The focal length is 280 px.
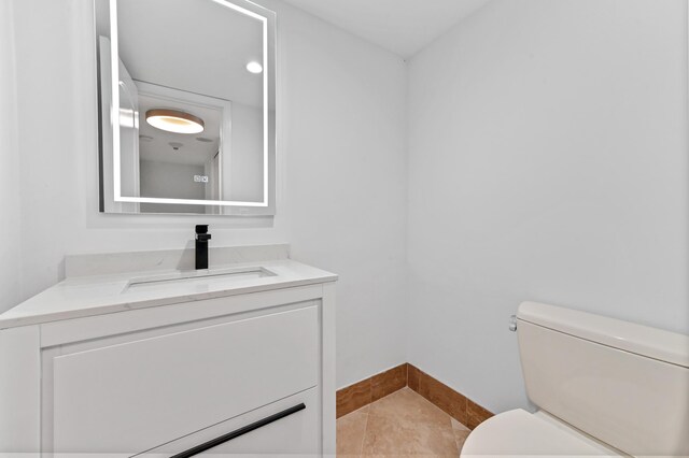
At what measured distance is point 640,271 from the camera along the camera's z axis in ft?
3.14

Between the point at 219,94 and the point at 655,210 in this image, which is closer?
the point at 655,210

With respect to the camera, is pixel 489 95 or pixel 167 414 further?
pixel 489 95

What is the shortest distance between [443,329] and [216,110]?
1.63 m

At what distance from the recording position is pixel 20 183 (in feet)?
3.05

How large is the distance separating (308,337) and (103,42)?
1.28m

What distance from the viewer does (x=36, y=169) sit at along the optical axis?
3.12ft

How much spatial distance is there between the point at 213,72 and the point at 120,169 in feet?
1.84

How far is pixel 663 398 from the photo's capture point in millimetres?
777

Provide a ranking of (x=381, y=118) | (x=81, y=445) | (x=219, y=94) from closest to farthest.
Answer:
(x=81, y=445), (x=219, y=94), (x=381, y=118)

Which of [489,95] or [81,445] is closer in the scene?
[81,445]

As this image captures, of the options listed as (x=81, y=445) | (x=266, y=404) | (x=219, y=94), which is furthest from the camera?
(x=219, y=94)

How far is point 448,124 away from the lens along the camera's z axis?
63.1 inches

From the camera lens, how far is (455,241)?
157cm

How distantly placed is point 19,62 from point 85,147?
30 cm

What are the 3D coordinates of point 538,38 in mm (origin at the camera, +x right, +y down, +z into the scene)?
(826, -812, 1206)

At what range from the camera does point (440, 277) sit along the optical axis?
65.2 inches

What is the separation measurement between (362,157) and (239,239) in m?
0.83

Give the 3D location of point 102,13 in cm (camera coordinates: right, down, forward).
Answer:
(-87, -77, 102)

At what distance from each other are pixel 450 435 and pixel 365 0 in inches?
86.7

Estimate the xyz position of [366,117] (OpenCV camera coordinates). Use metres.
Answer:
(0.13, -0.66, 1.68)

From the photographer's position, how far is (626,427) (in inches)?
33.3

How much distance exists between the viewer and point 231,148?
1.27 m
